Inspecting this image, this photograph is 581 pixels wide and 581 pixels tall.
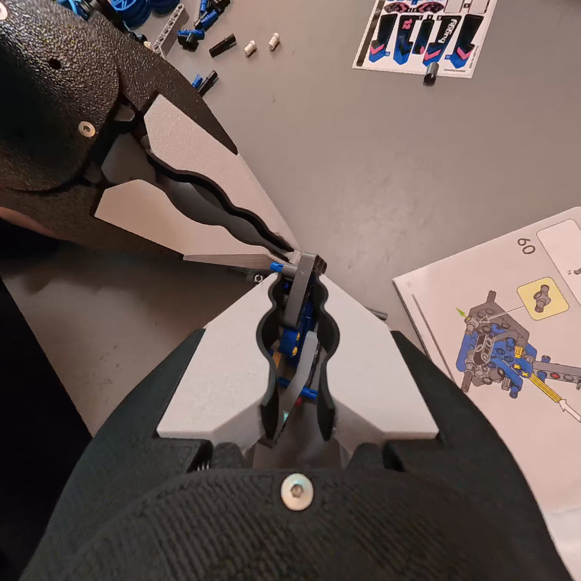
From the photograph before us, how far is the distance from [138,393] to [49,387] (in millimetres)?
212

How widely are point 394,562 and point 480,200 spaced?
0.600ft

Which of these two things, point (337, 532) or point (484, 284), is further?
point (484, 284)

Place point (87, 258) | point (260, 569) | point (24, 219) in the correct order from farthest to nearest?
1. point (87, 258)
2. point (24, 219)
3. point (260, 569)

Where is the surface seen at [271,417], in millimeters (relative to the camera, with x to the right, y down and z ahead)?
(-5, 35, 74)

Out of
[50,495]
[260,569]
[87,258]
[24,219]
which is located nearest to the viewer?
[260,569]

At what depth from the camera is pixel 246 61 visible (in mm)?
228

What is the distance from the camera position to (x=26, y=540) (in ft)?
0.55

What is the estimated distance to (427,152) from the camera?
0.18 m

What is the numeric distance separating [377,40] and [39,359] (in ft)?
1.16

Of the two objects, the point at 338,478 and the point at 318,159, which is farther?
the point at 318,159

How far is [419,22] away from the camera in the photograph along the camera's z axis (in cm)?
19.4

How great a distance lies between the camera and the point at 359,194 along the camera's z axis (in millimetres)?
183

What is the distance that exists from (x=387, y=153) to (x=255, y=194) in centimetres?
9.7

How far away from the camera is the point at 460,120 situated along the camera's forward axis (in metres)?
0.17

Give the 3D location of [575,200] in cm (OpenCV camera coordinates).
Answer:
(15.7, -4.9, 14.9)

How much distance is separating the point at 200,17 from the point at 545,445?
1.264 ft

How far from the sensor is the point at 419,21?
0.638 ft

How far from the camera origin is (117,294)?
8.58 inches

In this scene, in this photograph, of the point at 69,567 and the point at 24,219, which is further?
the point at 24,219

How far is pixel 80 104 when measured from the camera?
11.8 cm

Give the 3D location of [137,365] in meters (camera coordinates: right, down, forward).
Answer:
(-0.112, 0.055, 0.201)

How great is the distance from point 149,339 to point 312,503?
0.19 metres
